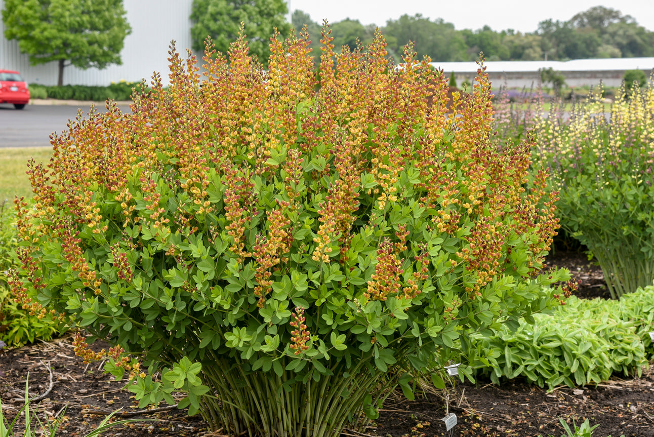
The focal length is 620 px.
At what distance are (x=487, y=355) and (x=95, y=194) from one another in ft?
7.19

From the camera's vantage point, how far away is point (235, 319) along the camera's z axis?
2.26 m

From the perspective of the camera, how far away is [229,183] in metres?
2.26

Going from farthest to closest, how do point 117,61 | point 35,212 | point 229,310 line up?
point 117,61 > point 35,212 > point 229,310

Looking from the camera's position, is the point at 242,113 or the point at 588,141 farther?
the point at 588,141

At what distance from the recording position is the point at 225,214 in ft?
7.84

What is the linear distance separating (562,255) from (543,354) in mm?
3593

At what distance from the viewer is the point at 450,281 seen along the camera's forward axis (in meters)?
2.44

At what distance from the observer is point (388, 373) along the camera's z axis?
10.5ft

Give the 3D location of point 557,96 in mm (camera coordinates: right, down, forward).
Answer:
(3268, -1725, 8894)

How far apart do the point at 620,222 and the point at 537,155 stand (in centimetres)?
194

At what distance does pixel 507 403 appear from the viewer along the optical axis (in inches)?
147

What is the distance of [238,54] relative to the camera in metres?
2.94

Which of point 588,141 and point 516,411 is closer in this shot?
point 516,411

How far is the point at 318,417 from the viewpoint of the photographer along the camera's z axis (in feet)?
9.18

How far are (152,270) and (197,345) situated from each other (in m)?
0.40

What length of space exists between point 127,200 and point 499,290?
1.51 m

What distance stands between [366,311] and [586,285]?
4.81 metres

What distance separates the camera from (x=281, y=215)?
7.23ft

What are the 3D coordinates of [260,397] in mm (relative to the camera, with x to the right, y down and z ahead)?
(-295, 795, 2734)

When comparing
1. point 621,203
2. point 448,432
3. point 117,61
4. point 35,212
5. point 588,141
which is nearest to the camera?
point 35,212

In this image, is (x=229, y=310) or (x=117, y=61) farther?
(x=117, y=61)

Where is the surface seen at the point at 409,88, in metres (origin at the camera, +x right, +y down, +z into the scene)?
(0.38, -0.59, 2.84)
